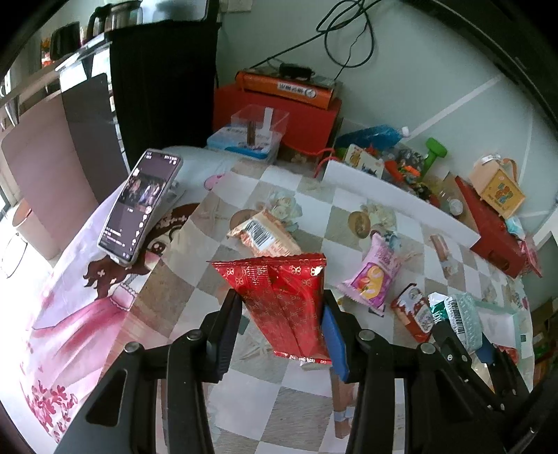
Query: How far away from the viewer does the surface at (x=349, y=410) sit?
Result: roughly 165 mm
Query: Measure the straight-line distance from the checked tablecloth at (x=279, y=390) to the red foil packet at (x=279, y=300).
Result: roughly 135 mm
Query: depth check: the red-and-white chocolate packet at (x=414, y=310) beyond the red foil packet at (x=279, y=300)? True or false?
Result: true
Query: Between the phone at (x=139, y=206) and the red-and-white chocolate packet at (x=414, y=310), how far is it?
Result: roughly 379 mm
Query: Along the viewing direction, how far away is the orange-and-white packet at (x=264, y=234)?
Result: roughly 238 mm
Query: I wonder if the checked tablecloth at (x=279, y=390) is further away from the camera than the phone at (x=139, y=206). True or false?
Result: false
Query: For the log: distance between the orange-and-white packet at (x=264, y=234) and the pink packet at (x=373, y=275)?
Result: roughly 135 mm
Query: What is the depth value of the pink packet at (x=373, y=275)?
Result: roughly 231 mm
